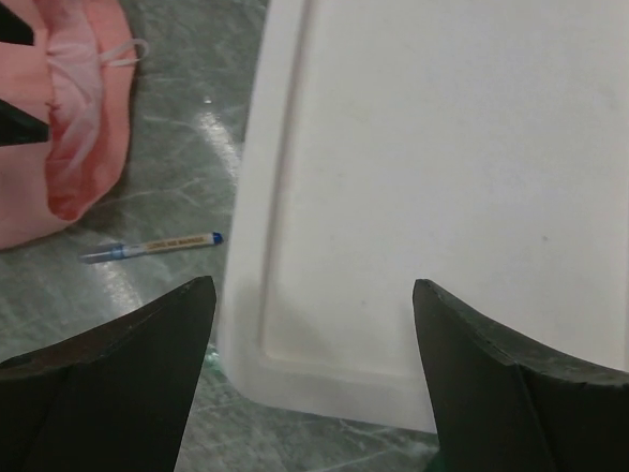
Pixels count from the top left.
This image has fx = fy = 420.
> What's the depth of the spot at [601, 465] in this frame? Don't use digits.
Five centimetres
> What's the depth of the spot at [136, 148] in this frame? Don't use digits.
Forty-three centimetres
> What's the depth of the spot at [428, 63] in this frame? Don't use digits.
Twenty centimetres
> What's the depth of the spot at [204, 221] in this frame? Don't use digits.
Forty-two centimetres
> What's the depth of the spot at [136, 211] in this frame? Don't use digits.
Forty-two centimetres
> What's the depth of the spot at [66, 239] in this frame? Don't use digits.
Forty-one centimetres
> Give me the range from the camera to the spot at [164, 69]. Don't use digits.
Forty-four centimetres
